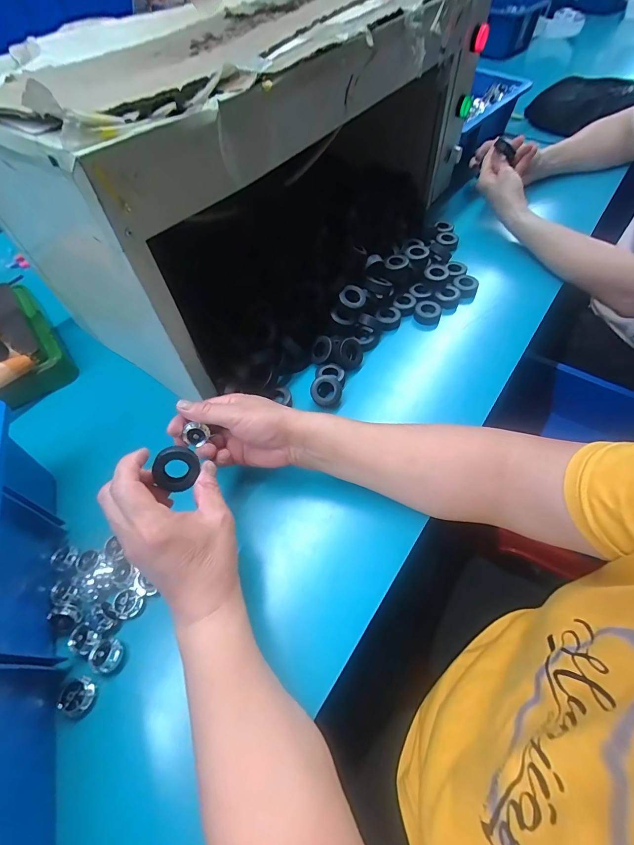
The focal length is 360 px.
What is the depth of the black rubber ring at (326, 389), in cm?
43.6
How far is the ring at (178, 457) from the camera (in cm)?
30.9
